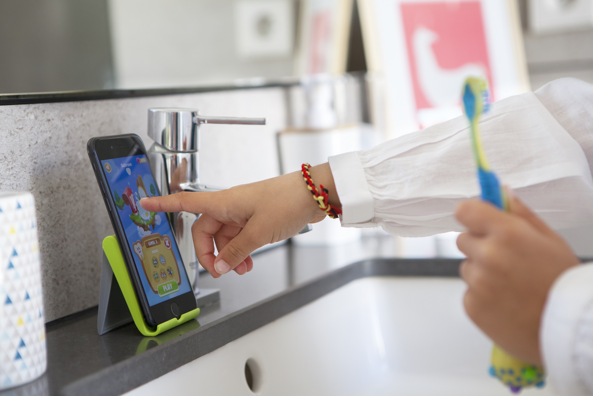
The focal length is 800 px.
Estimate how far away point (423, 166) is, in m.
0.560
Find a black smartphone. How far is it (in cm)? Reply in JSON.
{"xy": [142, 228], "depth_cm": 56.7}
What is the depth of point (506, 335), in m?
0.430
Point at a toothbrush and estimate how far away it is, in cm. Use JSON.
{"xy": [473, 115], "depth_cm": 41.5}
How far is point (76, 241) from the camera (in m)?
0.616
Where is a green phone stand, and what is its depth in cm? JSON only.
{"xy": [125, 297], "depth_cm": 54.6}
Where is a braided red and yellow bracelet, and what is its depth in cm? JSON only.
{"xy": [319, 194], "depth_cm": 56.4}
